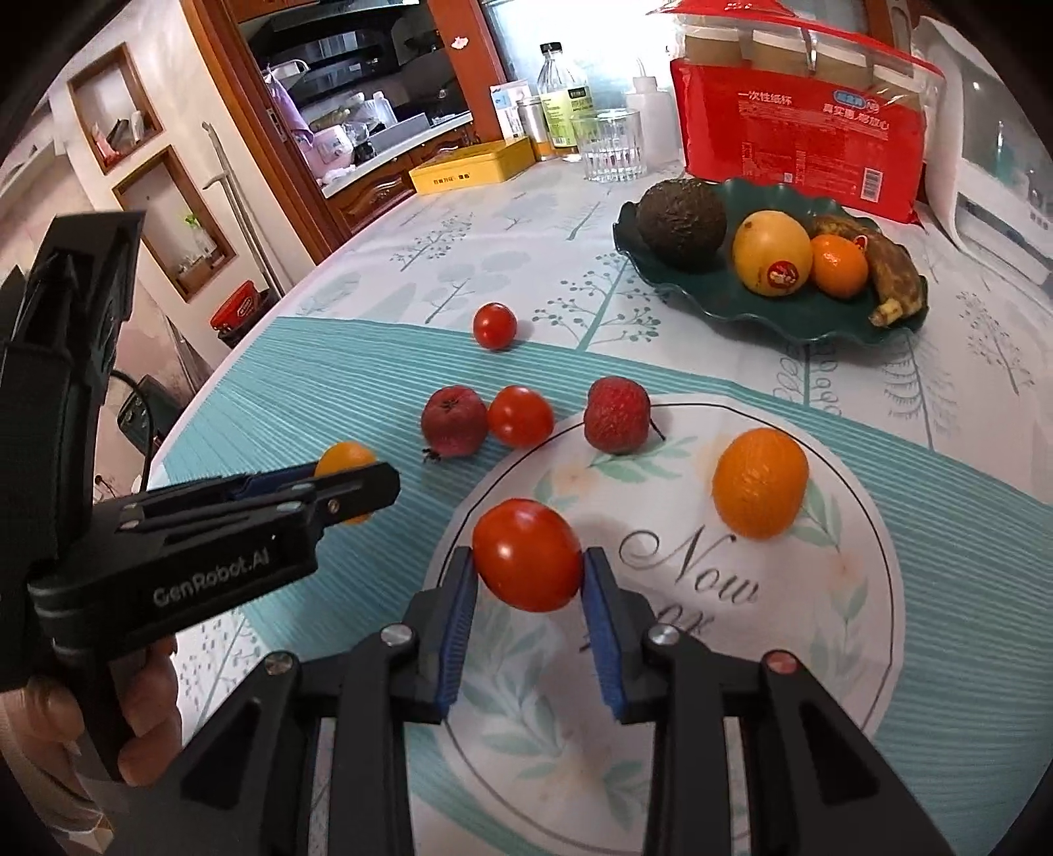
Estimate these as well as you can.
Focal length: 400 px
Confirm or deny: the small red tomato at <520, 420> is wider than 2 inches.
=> nope
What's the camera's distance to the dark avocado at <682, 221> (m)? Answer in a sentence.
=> The distance from the camera to the dark avocado at <682, 221> is 0.201 meters.
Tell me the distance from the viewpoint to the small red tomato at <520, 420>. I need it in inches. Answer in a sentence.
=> In this image, the depth of the small red tomato at <520, 420> is roughly 7.0 inches.
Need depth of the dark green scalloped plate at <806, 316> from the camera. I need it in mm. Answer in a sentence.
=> Measured from the camera, the dark green scalloped plate at <806, 316> is 188 millimeters away.
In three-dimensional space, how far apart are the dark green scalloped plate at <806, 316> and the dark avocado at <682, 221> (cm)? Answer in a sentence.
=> The dark green scalloped plate at <806, 316> and the dark avocado at <682, 221> are 9.4 centimeters apart.
